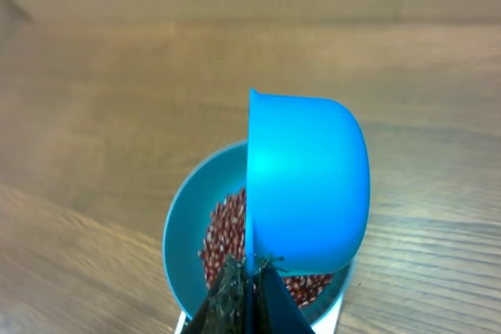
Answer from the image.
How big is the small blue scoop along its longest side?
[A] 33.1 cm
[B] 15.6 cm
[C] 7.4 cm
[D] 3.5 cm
C
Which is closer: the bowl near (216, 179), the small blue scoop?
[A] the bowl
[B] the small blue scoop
B
